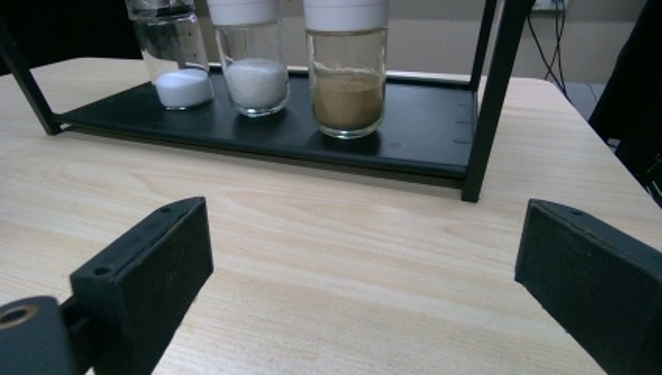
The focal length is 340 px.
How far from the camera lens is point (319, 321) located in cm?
14.9

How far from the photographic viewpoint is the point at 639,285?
6.2cm

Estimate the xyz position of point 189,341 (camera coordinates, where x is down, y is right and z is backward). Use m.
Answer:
(0.065, -0.059, -0.142)

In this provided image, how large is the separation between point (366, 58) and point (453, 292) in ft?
0.53

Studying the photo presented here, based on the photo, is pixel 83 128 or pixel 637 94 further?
pixel 637 94

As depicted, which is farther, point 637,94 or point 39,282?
point 637,94

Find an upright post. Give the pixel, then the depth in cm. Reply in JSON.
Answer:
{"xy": [489, 100], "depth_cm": 18.3}

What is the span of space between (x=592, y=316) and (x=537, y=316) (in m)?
0.09

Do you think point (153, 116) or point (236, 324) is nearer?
point (236, 324)

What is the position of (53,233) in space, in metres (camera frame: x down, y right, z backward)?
(0.028, -0.167, -0.204)

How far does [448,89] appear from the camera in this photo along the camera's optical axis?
0.37 metres

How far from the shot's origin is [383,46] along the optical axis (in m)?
0.24

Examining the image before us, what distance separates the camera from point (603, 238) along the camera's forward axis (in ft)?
0.23

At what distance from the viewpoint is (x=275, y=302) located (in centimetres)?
15.8

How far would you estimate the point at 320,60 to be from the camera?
0.788 feet

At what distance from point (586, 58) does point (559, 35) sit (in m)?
0.15

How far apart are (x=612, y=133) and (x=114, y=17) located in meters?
1.92

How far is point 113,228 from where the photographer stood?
8.11 inches
